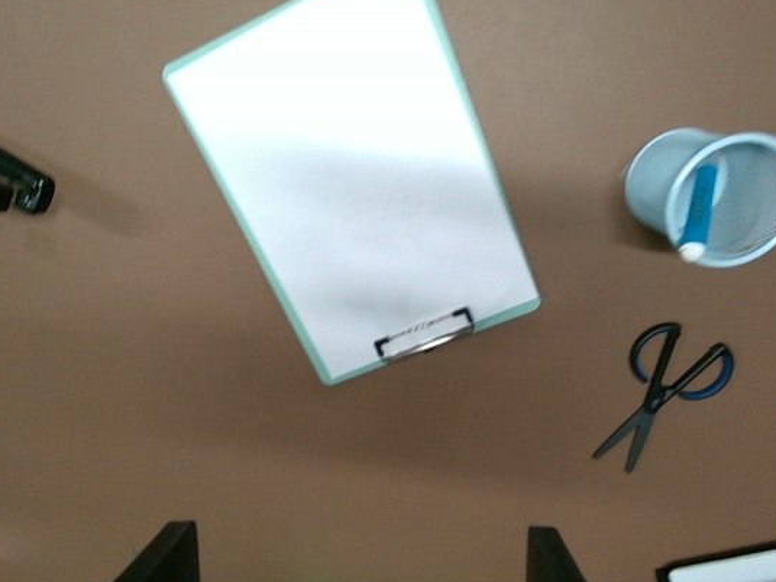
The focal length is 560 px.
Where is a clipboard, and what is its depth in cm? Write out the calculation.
Position in the image: (329, 115)
Edge pixels: (237, 218), (479, 130)
Size in the image = sqrt((479 - 237)^2 + (218 - 130)^2) = 258 px
Real size ≈ 22.1 cm
Distance from the camera = focal length * real size / size in the image = 560 * 22.1 / 258 = 48.0 cm
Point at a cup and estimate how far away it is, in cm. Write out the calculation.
Position in the image: (759, 187)
Edge pixels: (710, 265), (719, 135)
Size in the image = sqrt((719 - 710)^2 + (265 - 135)^2) = 130 px
Real size ≈ 8.8 cm
Distance from the camera = focal length * real size / size in the image = 560 * 8.8 / 130 = 37.9 cm
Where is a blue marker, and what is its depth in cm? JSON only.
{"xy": [692, 246], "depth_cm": 37.2}
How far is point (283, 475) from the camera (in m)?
0.598
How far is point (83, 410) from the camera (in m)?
0.578
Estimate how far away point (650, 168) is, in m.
0.424
